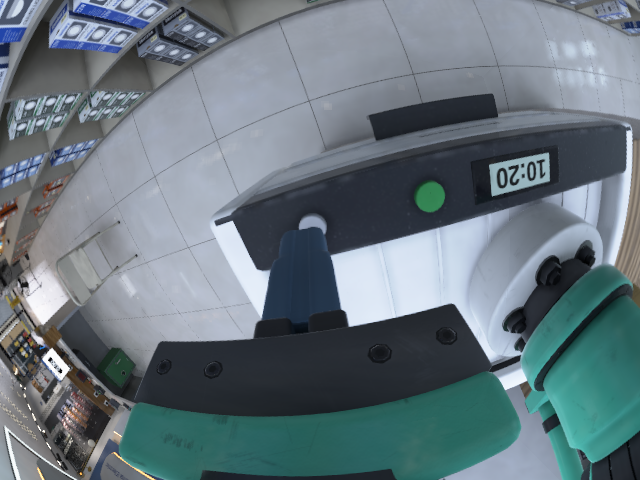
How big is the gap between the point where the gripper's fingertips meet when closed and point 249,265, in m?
0.058

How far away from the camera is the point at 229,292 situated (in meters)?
1.818

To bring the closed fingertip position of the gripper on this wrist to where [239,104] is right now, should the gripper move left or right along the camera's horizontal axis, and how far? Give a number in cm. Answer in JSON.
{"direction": "left", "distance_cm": 45.8}

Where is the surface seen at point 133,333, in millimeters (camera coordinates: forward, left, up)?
(2417, 2527, -1267)

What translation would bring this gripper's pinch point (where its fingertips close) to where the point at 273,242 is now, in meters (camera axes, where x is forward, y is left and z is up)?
(0.028, 0.022, 0.001)

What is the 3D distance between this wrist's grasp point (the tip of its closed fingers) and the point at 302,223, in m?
0.020

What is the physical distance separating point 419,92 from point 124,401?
4.718 meters

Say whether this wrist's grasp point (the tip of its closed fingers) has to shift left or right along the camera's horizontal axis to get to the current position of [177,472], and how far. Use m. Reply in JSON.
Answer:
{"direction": "left", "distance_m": 0.017}

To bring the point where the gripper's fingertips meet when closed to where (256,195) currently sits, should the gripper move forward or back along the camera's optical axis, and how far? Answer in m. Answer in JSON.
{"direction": "forward", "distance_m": 0.043}

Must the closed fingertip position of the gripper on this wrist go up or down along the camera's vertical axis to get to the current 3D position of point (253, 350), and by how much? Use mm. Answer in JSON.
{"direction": "down", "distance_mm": 22}

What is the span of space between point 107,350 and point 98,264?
2425mm

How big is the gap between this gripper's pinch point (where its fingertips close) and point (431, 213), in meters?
0.076

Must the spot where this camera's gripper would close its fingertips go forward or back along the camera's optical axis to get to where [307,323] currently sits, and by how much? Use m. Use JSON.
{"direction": "back", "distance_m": 0.057}

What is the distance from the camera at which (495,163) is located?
11.1 cm

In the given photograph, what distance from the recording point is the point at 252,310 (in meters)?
1.880

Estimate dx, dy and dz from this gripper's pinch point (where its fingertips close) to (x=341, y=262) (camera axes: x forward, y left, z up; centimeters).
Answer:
(6.5, -2.4, -1.5)

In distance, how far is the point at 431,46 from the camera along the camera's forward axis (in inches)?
36.93

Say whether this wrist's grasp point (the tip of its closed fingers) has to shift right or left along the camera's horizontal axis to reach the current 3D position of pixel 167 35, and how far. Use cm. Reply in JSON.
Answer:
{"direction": "left", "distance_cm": 70.1}

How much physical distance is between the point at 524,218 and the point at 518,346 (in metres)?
0.117

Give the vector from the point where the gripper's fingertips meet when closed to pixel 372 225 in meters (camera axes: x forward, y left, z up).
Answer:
(0.018, -0.038, 0.011)
